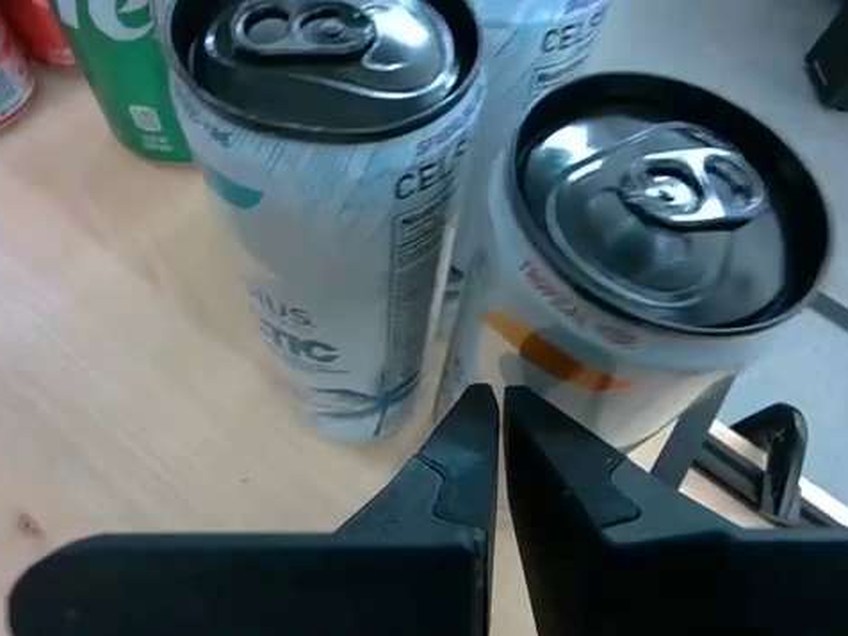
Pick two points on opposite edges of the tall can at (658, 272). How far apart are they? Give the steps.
Physical span ≈ 5.6 cm
Edges: (489, 230), (802, 308)
Span in the image = √((802 − 489)² + (308 − 230)²) = 323 px
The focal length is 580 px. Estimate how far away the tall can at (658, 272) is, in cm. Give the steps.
Depth = focal length × physical span / span in the image = 580 × 5.6 / 323 = 10.1 cm
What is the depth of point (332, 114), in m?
0.09
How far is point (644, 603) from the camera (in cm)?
4.8
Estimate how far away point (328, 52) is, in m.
0.10
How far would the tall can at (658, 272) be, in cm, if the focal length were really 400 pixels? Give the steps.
Depth = focal length × physical span / span in the image = 400 × 5.6 / 323 = 6.9 cm
